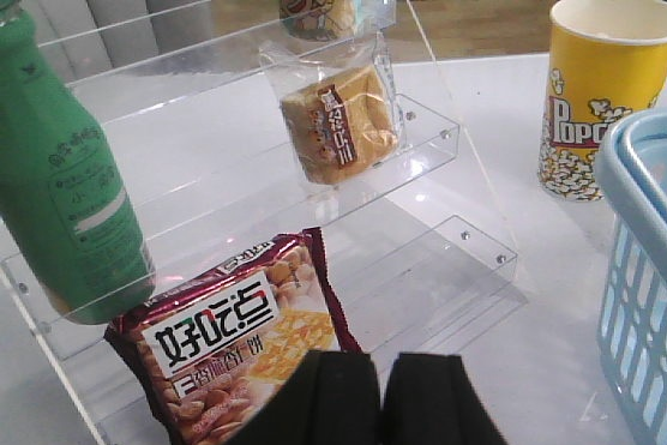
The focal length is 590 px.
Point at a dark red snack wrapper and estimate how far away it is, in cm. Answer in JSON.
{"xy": [214, 344], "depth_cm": 36.3}
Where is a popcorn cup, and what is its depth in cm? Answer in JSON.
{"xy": [612, 47], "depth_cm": 49.6}
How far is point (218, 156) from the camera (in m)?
0.704
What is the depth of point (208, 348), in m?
0.361
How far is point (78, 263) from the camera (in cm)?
33.7
